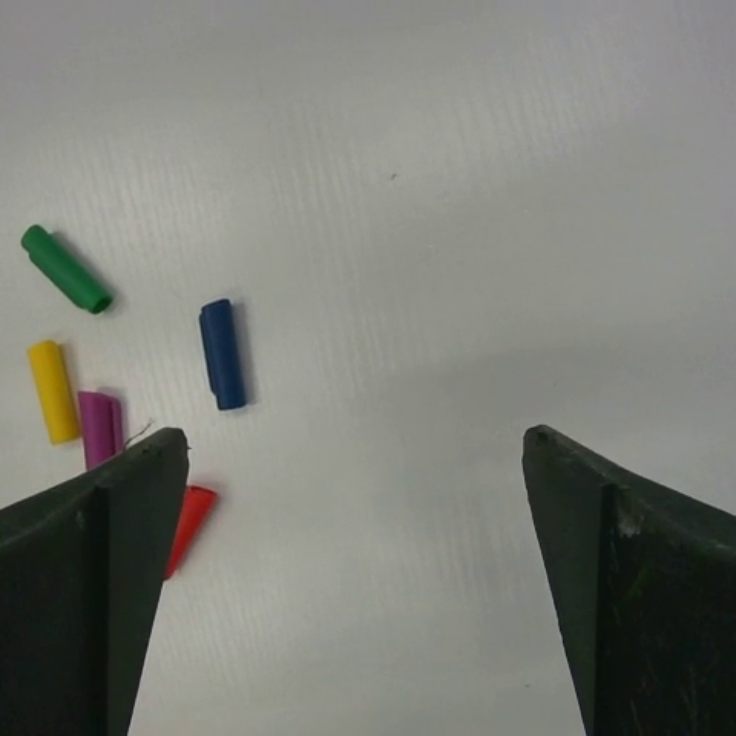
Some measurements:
- Should the camera pan right to bring the blue cap at [220, 344] to the centre of the shot?
- No
- If I poke the left side of the green cap at [46, 253], as seen in the image, does it move closer to the blue cap at [220, 344]?
- Yes
- Should a rope on the yellow cap at [46, 359] be pulled leftwards to centre it in the frame?
- No
- Scanning the image from right to left, would you reach the green cap at [46, 253] after or before the gripper?
- After
